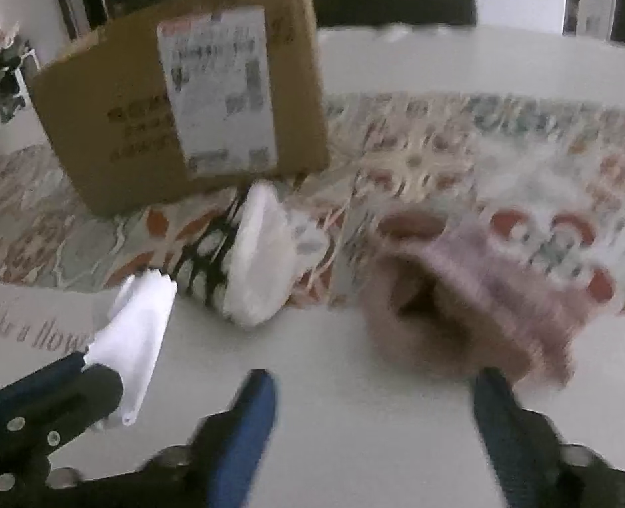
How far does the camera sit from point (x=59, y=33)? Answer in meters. Maybe 1.57 m.
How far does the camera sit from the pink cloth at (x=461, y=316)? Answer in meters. Maybe 0.17 m.
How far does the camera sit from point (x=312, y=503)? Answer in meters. Maybe 0.16 m.
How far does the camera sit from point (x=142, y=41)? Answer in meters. Maybe 0.24 m.
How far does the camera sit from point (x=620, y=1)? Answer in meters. Maybe 2.20 m.
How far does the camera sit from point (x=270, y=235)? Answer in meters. Maybe 0.23 m.
